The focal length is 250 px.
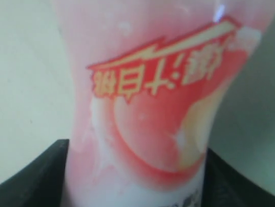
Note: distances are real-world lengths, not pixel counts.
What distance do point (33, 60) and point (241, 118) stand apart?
12.0cm

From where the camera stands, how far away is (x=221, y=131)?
0.127 metres

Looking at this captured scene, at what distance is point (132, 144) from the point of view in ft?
0.234

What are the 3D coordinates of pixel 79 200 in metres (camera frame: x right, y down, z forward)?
(-0.018, 0.031, 0.082)

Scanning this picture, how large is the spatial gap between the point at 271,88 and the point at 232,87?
0.015 meters

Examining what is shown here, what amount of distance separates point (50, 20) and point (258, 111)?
11.4 centimetres

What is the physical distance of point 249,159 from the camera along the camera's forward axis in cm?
12.9

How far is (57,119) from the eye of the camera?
0.548 feet

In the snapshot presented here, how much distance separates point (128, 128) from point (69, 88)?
9.1 centimetres

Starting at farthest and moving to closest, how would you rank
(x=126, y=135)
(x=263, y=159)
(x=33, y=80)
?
(x=33, y=80) → (x=263, y=159) → (x=126, y=135)

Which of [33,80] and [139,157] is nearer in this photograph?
[139,157]

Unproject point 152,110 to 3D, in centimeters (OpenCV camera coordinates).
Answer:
(0.4, 0.2, 6.9)

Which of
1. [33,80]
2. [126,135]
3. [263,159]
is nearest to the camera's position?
[126,135]

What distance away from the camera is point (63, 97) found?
0.156m

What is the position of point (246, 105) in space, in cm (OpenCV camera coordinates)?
(4.9, 0.1, 11.7)

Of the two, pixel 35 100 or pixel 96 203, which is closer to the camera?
pixel 96 203

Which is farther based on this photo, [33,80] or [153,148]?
[33,80]

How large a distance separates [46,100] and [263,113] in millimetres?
125

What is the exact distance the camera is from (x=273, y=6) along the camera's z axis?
95 mm

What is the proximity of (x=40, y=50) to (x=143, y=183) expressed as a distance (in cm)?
10.8

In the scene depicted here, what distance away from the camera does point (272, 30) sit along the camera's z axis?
9.9cm

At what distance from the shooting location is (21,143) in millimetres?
193

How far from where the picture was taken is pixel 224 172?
9.1 centimetres
